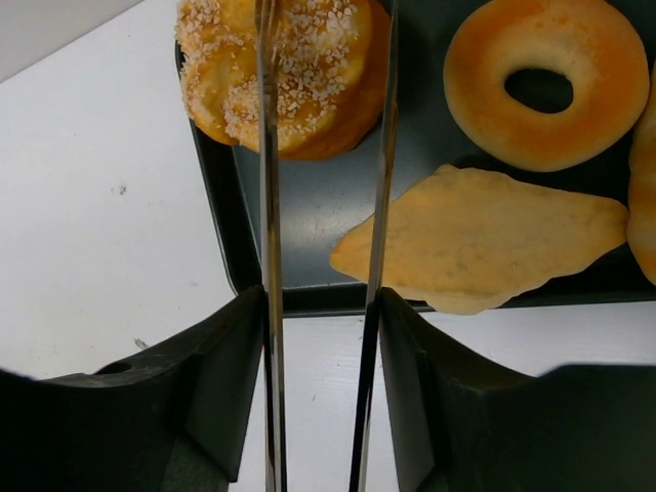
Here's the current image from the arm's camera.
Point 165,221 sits 14.8 inches from the camera.
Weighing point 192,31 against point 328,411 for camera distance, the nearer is point 192,31.
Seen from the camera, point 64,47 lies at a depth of 15.2 inches.
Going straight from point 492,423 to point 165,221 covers 14.8 inches.
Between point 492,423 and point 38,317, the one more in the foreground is point 492,423.
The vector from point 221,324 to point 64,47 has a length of 16.7 inches.
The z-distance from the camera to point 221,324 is 4.0 inches.
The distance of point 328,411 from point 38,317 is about 16.4 inches.
